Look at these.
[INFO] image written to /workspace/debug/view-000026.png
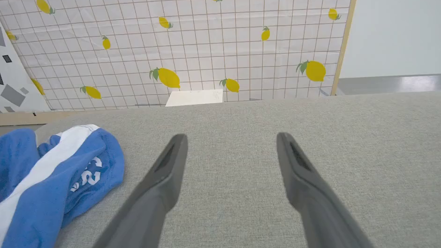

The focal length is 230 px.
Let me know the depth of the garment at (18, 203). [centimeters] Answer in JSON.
{"answer_cm": 20.8}

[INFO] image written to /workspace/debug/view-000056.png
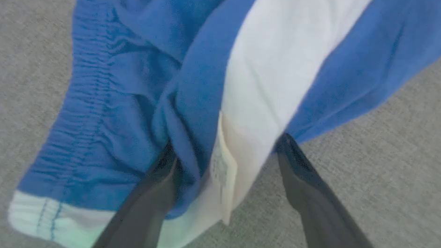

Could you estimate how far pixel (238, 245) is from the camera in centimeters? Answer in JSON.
{"answer_cm": 11.0}

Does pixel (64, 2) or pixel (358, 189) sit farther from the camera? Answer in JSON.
{"answer": "pixel (64, 2)"}

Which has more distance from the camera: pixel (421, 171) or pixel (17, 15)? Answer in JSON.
{"answer": "pixel (17, 15)"}

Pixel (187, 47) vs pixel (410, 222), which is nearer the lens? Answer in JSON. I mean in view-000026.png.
{"answer": "pixel (410, 222)"}

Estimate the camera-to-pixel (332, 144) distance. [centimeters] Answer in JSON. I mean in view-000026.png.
{"answer_cm": 31.7}

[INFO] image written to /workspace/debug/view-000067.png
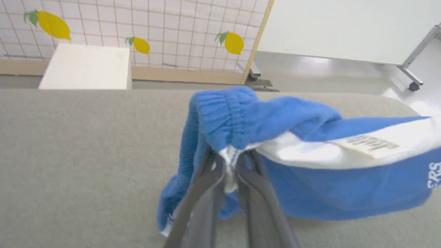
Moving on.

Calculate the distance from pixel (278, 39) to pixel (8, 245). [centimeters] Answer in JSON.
{"answer_cm": 115.6}

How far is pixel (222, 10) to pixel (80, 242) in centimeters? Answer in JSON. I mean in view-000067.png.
{"answer_cm": 75.4}

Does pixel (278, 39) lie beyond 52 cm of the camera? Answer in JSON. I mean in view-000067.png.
{"answer": true}

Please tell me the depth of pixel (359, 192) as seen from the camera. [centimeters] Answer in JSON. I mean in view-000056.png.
{"answer_cm": 11.3}

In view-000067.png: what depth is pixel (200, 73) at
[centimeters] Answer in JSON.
{"answer_cm": 94.4}

